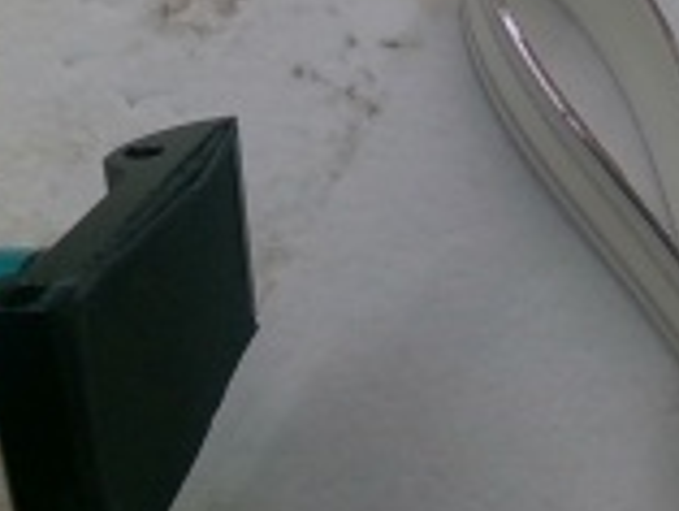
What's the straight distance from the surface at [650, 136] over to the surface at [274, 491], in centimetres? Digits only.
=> 6
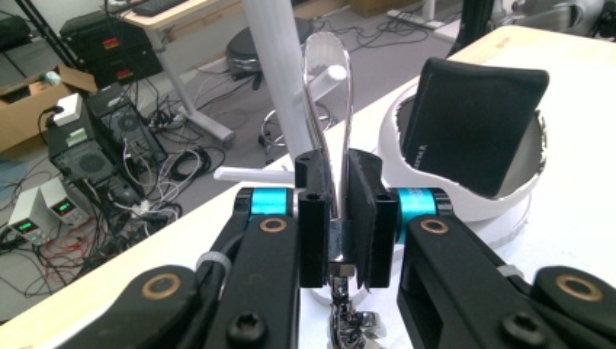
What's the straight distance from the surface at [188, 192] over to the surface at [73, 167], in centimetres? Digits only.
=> 43
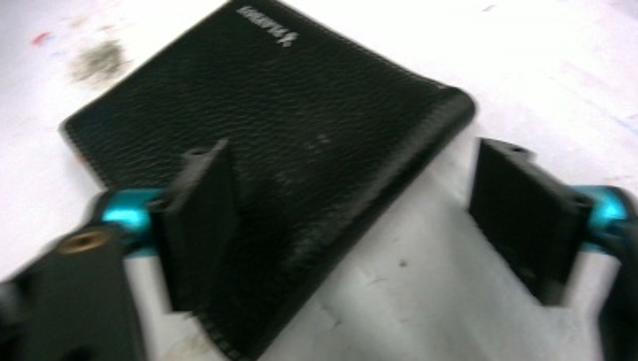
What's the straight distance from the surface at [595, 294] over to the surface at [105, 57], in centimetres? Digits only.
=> 21
